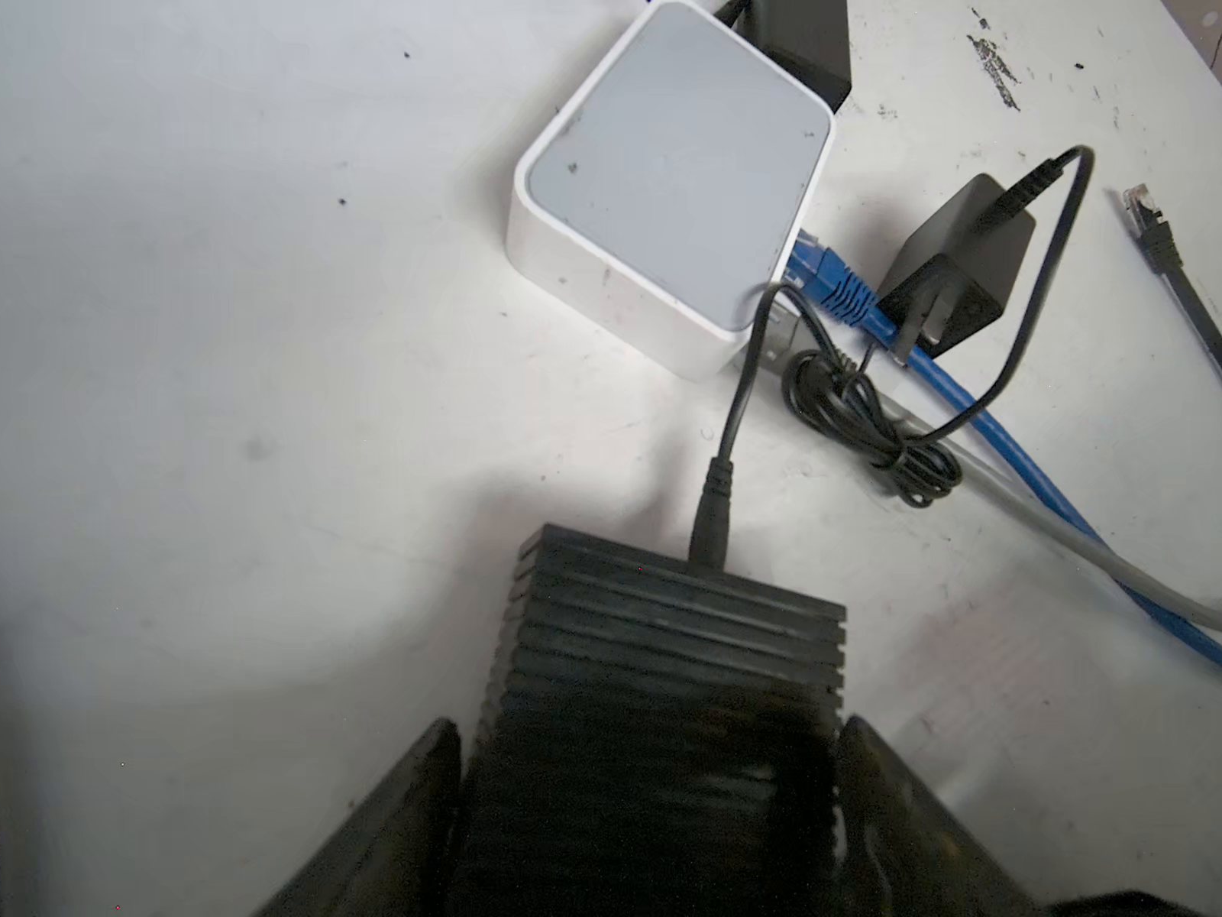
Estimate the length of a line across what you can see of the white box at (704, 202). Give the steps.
True size ≈ 6.9 cm
Edge pixels: (562, 108), (787, 258)
Size in the image = √((787 − 562)² + (258 − 108)²) = 270 px
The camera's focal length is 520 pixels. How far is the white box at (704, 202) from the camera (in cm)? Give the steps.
Distance from the camera = focal length × true size ÷ size in the image = 520 × 6.9 ÷ 270 = 13.3 cm
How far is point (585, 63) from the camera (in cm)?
16.9
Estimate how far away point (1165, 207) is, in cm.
28.9
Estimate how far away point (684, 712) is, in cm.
8.8
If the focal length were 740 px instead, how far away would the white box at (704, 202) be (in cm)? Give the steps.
Distance from the camera = focal length × true size ÷ size in the image = 740 × 6.9 ÷ 270 = 18.9 cm
